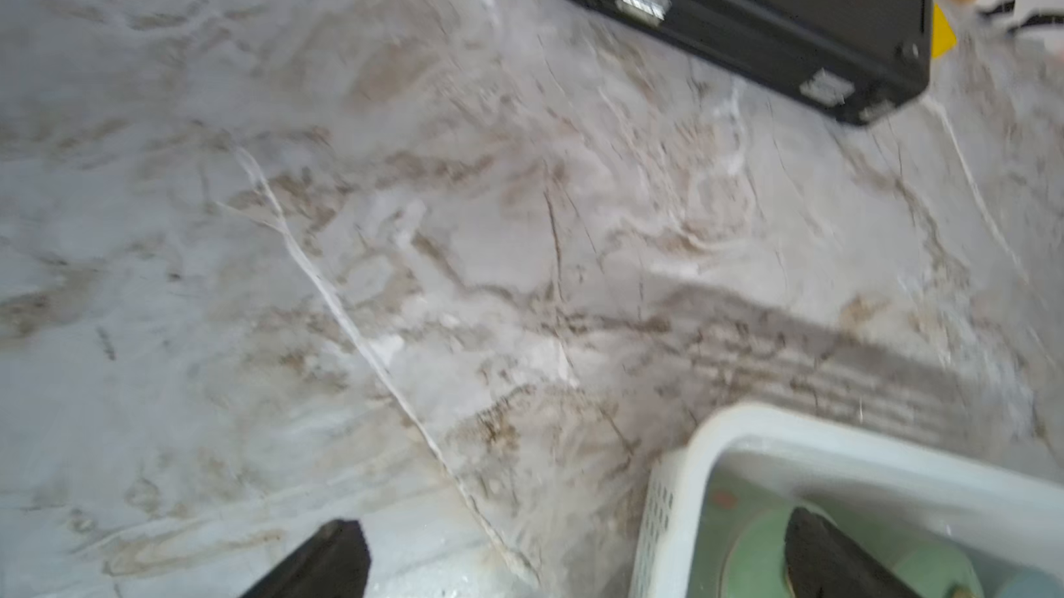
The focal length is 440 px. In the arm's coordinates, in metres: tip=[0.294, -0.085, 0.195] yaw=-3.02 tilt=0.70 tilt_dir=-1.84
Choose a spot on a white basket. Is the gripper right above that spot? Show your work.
White basket: pixel (1021, 504)
Spot straight below the gripper: (484, 429)
Error right in the image ~ 0.290 m
Error up in the image ~ -0.037 m
Image right, in the arm's axes = (cos(yaw), sin(yaw)) = (cos(-3.02), sin(-3.02)) = (-0.993, -0.121)
Image up, in the arm's axes = (-sin(yaw), cos(yaw)) = (0.121, -0.993)
Move = error right * image right + error up * image up = 0.290 * (-0.993, -0.121) + (-0.037) * (0.121, -0.993) = (-0.292, 0.002) m
Target = tip + move = (0.294, -0.085) + (-0.292, 0.002) = (0.002, -0.083) m
Length of the move = sqrt((-0.292)**2 + 0.002**2) = 0.292 m
Lined up (within 0.02 m)? 0.292 >= 0.02, so no
